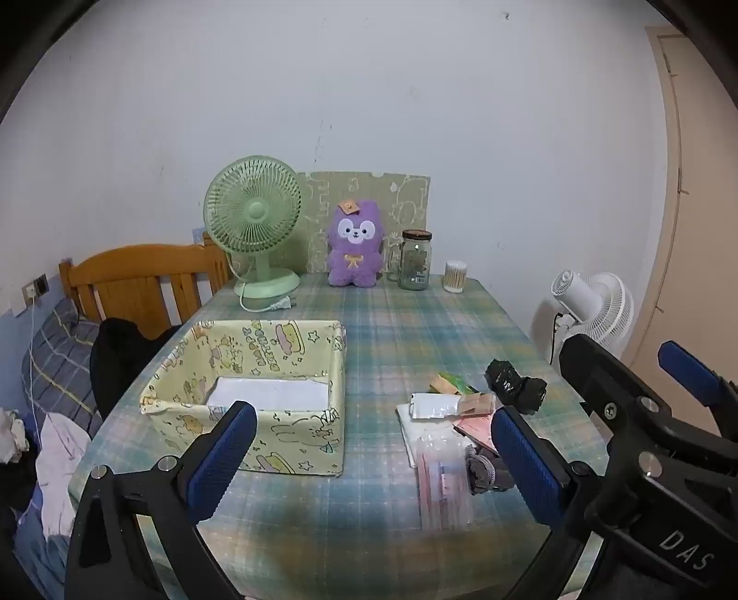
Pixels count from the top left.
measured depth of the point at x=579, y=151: 60.9 cm
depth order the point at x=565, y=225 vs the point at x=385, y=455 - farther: the point at x=565, y=225
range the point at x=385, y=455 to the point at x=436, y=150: 71.6 cm
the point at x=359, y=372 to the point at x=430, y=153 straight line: 59.6 cm
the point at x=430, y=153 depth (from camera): 64.6 cm
